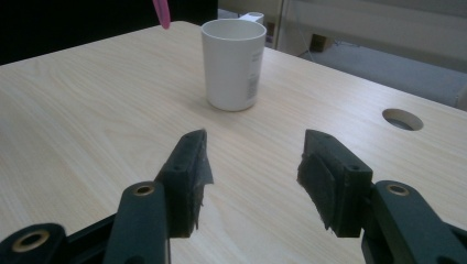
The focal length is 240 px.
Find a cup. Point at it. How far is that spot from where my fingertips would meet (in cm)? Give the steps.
Where the fingertips would meet: at (252, 146), depth ≈ 11.2 cm
Cup: at (226, 68), depth ≈ 27.1 cm
Ahead = object depth - fingertip depth = 27.1 - 11.2 = 15.9 cm
Right of the fingertips ≈ -1.6 cm
Down from the fingertips ≈ -7.8 cm
Straight-line distance = √(ahead² + right² + down²) = √(15.9² + (-1.6)² + (-7.8)²) = 17.8 cm
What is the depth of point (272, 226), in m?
0.196
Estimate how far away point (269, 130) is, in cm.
29.0
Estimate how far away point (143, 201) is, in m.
0.062
